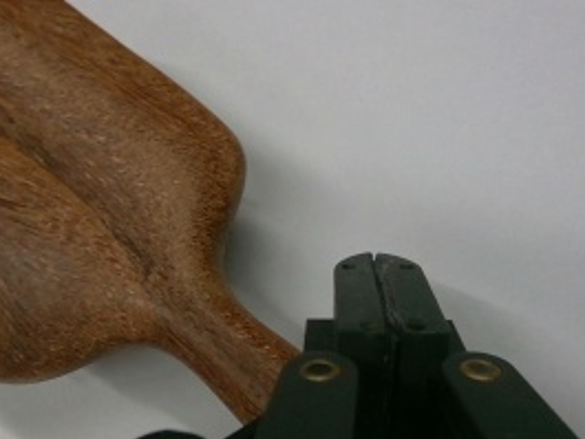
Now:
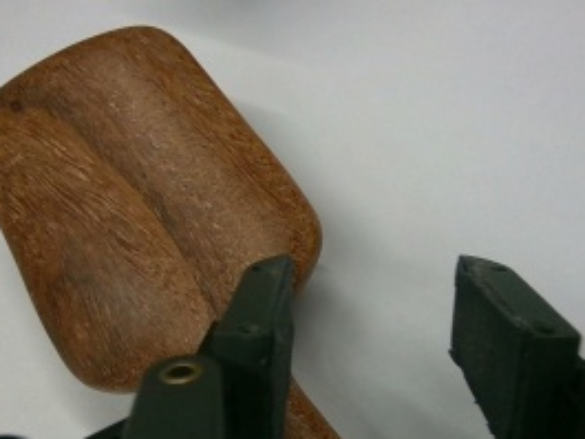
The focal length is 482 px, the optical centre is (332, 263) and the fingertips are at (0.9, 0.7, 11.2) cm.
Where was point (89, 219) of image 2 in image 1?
out of view
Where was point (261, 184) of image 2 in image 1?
[160, 106]
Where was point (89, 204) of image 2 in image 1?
out of view
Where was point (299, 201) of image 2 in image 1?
[208, 119]
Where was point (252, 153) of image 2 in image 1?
[141, 76]
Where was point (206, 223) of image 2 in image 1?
[103, 159]
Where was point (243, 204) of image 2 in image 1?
[144, 130]
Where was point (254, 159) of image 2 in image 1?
[146, 82]
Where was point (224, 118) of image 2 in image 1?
[97, 43]
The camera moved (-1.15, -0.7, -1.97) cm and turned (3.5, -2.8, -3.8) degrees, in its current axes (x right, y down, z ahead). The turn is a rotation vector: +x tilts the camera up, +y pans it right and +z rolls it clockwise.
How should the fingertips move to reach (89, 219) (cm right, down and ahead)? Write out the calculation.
Same point in image 1: out of view, so can't triangulate
Depth by eye ~ 14.2 cm
Right of the camera = (x - centre x) * depth / focal length = (89 - 332) * 14.2 / 482 = -7.2 cm
Down from the camera = (y - centre y) * depth / focal length = (219 - 263) * 14.2 / 482 = -1.3 cm
Offset = (right, down, depth) - fingertips = (-7.2, -1.3, 14.2) - (0.9, 0.7, 11.2) = (-8.1, -2.0, 3.0) cm
If I closed now, would that point be between the fingertips? no
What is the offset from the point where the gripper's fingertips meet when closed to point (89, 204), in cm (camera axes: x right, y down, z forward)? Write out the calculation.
Same point in image 1: out of view, so can't triangulate
Depth by eye ~ 14.4 cm
Right of the camera = (x - centre x) * depth / focal length = (89 - 332) * 14.4 / 482 = -7.3 cm
Down from the camera = (y - centre y) * depth / focal length = (204 - 263) * 14.4 / 482 = -1.8 cm
Offset = (right, down, depth) - fingertips = (-7.3, -1.8, 14.4) - (0.9, 0.7, 11.2) = (-8.2, -2.5, 3.2) cm
If I closed now, would that point be between the fingertips? no
